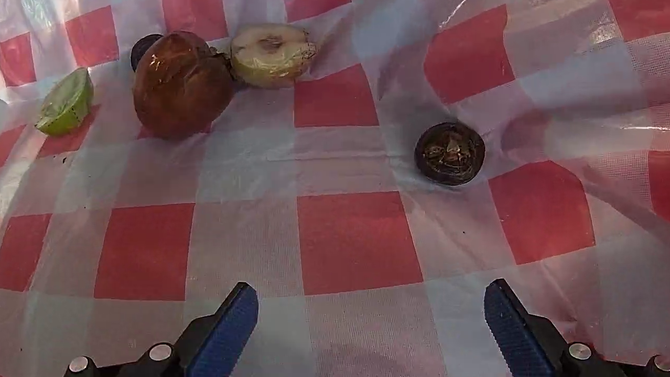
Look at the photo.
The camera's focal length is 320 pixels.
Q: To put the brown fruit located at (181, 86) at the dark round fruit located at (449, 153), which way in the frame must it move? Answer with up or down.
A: down
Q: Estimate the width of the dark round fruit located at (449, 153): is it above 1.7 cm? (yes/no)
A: yes
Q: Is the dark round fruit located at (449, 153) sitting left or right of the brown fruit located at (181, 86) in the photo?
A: right
